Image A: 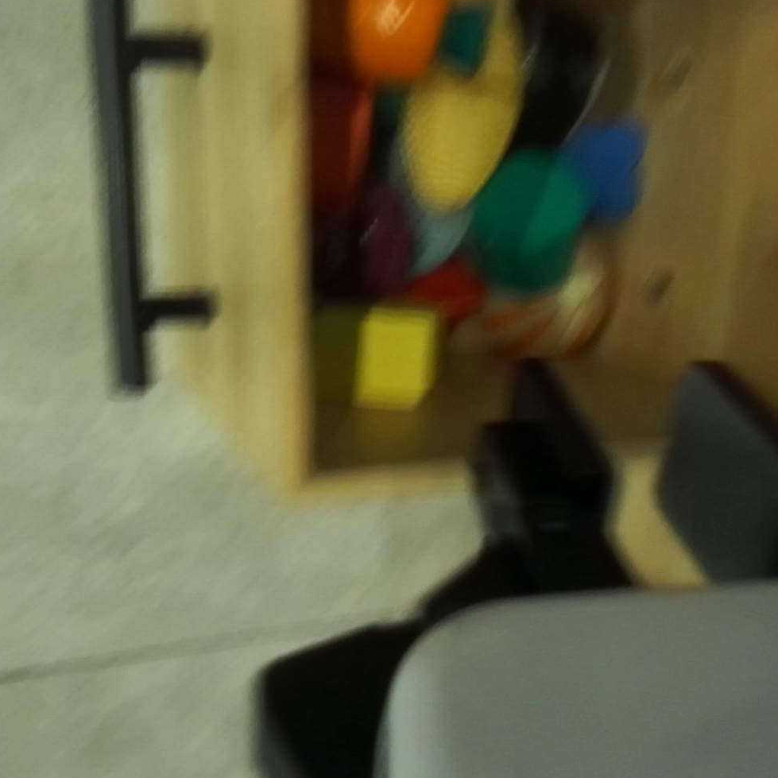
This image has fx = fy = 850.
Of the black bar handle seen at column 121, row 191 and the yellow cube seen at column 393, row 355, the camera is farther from the yellow cube.
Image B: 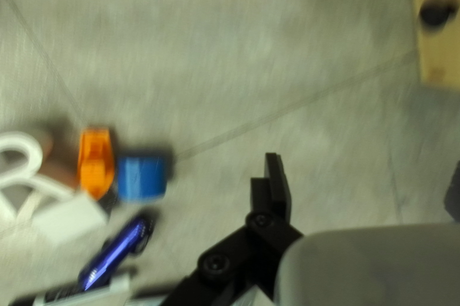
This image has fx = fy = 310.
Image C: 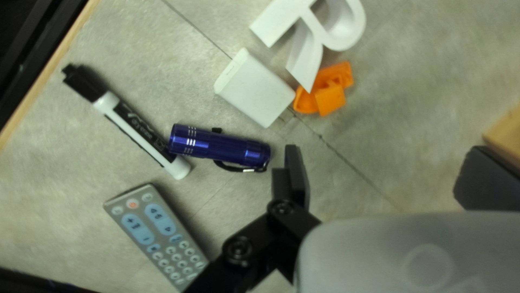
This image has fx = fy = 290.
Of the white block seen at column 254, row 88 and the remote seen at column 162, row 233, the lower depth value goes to the white block.
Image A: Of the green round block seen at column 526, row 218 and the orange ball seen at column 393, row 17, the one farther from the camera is the green round block.
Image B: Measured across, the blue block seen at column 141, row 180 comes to 4.4 cm.
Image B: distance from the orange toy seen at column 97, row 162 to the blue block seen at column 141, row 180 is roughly 4.1 cm
